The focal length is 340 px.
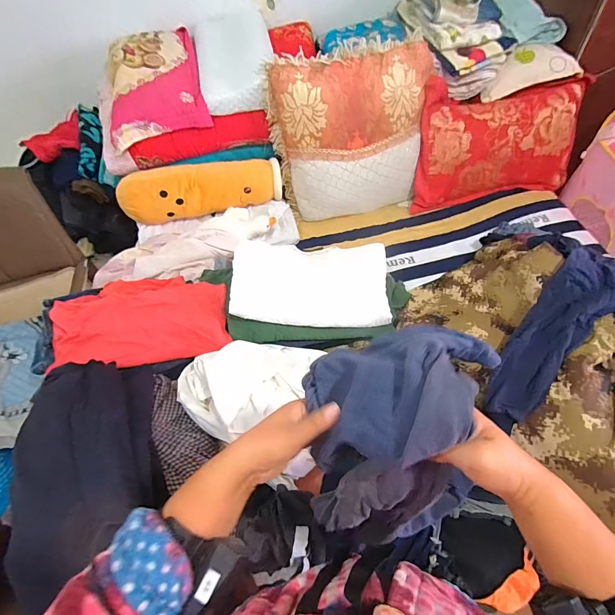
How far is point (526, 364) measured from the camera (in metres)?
0.821

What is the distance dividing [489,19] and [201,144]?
1.278 m

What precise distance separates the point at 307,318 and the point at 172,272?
54.4cm

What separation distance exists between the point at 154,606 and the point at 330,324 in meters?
0.829

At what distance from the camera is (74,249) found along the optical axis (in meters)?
1.453

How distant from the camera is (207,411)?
0.938 metres

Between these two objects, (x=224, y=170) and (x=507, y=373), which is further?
(x=224, y=170)

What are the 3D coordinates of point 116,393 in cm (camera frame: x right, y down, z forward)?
(-43.9, 20.3, 80.1)

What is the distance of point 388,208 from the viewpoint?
5.192ft

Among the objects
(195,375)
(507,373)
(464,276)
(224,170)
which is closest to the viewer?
(507,373)

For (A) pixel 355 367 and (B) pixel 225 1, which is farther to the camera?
(B) pixel 225 1

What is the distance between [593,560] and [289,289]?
94.6 cm

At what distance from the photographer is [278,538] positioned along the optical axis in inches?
29.23

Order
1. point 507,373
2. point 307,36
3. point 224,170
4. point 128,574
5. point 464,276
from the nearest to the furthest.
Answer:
point 128,574 < point 507,373 < point 464,276 < point 224,170 < point 307,36

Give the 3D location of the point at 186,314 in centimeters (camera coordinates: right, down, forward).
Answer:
(-38.3, 2.7, 111.2)

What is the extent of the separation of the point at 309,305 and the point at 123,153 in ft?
3.143

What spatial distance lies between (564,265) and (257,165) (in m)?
1.123

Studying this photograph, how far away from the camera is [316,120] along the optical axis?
4.322ft

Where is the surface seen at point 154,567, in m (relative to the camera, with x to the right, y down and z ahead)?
(-0.135, 0.230, 0.294)

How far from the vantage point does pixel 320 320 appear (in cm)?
108.5

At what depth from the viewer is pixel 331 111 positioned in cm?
129.3

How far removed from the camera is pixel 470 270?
1.155m

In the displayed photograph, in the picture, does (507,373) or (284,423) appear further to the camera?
(507,373)
